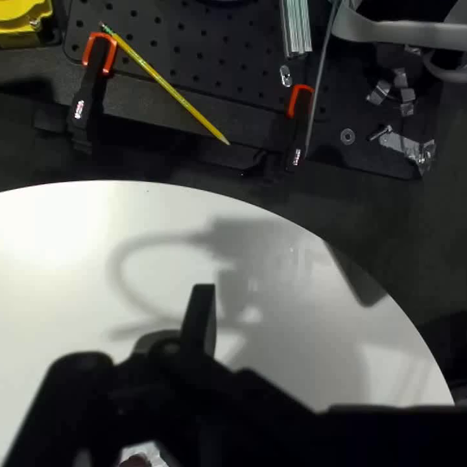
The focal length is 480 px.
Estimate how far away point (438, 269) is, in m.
1.589
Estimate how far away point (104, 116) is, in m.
0.576
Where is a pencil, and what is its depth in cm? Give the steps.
Position in the image: (121, 43)
Opposite edges: (99, 22), (228, 145)
Size in the image = √((228 - 99)² + (145 - 22)²) = 178 px
Real size ≈ 19.2 cm
Distance = focal length · real size / size in the image = 480 · 19.2 / 178 = 51.8 cm
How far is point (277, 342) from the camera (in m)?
0.608
